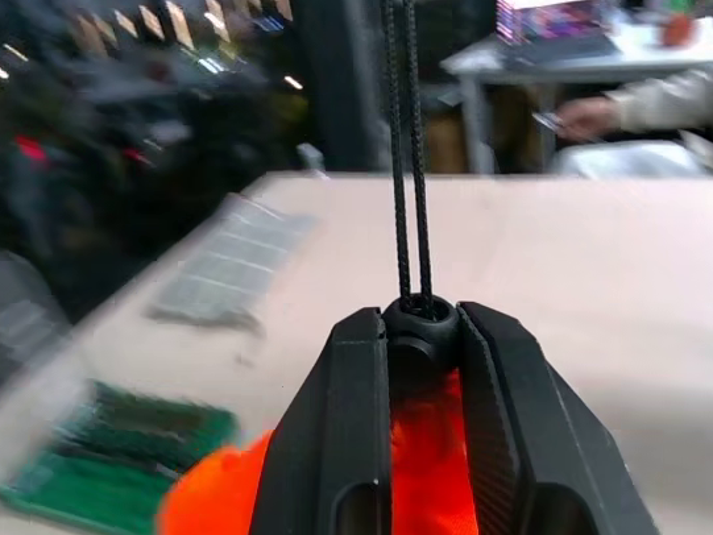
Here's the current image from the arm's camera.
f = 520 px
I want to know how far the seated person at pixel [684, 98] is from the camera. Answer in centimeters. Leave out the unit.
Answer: 100.8
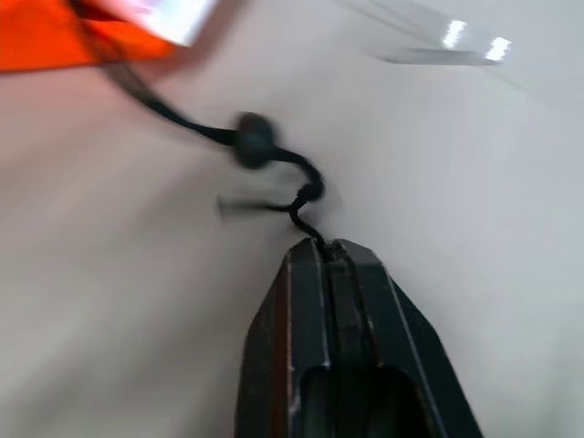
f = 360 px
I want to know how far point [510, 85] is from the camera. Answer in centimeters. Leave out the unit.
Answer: 15.1
